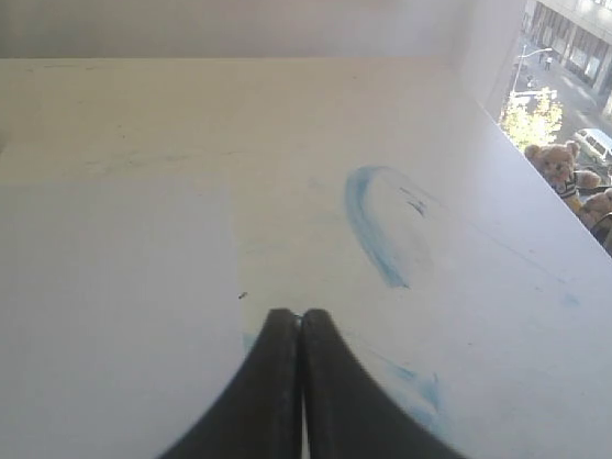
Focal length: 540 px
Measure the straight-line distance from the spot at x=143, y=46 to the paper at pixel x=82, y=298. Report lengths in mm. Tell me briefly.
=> The straight-line distance between the spot at x=143, y=46 and the paper at pixel x=82, y=298 is 461 mm.
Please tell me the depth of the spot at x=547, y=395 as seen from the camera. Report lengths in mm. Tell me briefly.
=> From the viewpoint of this photo, the spot at x=547, y=395 is 299 mm away.
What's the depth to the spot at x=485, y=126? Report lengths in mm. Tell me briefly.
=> The estimated depth of the spot at x=485, y=126 from the camera is 555 mm.
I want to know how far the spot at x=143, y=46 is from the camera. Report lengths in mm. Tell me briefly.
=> The spot at x=143, y=46 is at a depth of 693 mm.
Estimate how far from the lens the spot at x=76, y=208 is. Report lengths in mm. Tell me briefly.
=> The spot at x=76, y=208 has a depth from the camera of 407 mm.
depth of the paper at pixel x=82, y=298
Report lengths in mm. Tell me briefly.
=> Relative to the camera, the paper at pixel x=82, y=298 sits at a depth of 334 mm.
